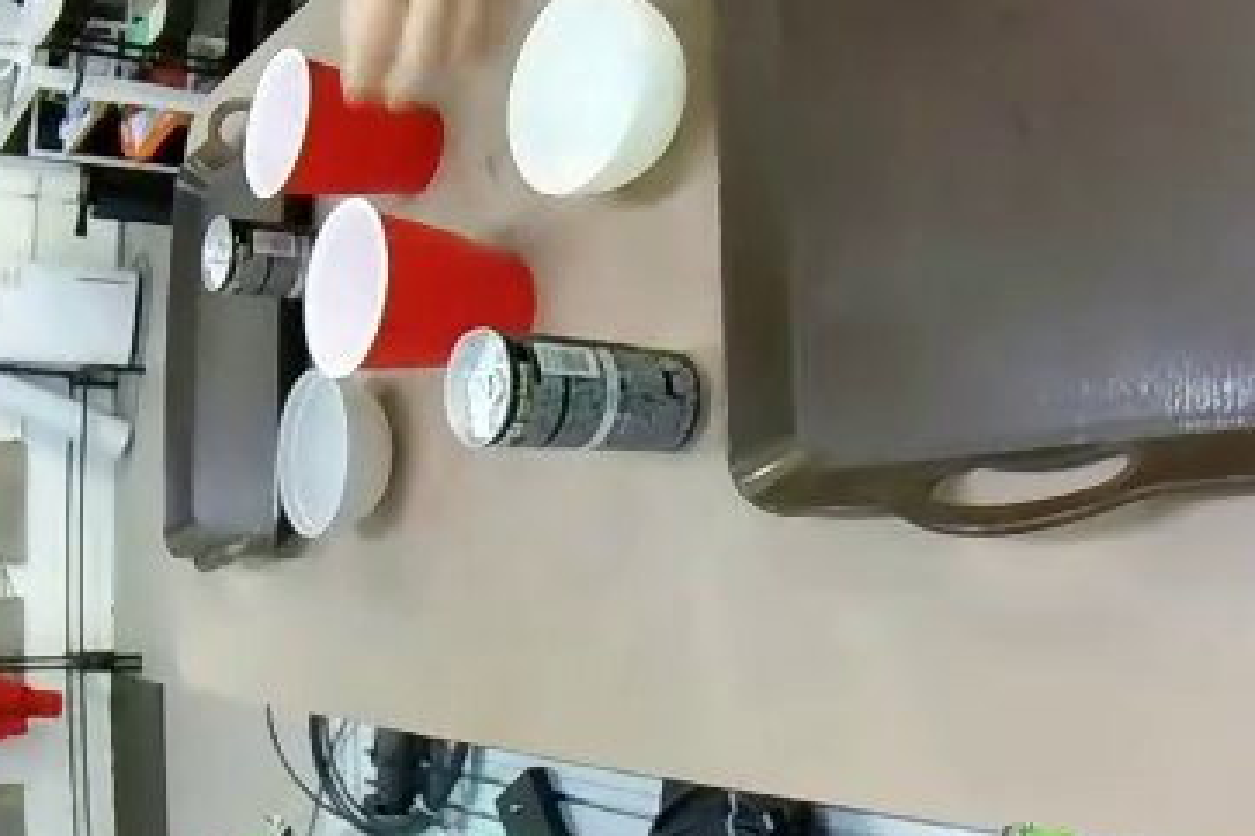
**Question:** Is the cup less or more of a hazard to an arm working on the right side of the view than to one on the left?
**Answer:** less

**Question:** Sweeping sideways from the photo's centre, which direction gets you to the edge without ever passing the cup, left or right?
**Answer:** right

